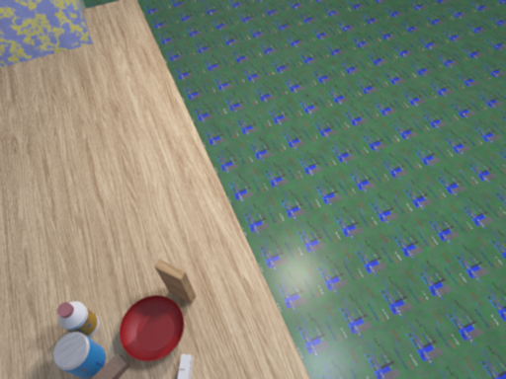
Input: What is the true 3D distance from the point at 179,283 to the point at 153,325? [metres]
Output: 0.154
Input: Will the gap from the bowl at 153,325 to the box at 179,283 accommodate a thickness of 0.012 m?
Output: Yes.
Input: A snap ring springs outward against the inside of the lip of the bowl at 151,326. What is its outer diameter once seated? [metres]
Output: 0.144
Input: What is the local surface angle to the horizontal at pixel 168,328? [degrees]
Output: 0
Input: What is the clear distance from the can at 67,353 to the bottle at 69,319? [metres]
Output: 0.015
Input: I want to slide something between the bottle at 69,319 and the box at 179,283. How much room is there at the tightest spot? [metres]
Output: 0.173
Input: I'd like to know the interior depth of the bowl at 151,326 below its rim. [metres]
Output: 0.034
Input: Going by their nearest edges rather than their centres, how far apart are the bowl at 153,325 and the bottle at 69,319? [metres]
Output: 0.063
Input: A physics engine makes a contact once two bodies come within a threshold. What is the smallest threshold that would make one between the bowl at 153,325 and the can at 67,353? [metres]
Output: 0.044
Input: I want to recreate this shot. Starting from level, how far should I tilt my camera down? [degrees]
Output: 56
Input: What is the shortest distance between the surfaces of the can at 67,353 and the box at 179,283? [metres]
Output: 0.188
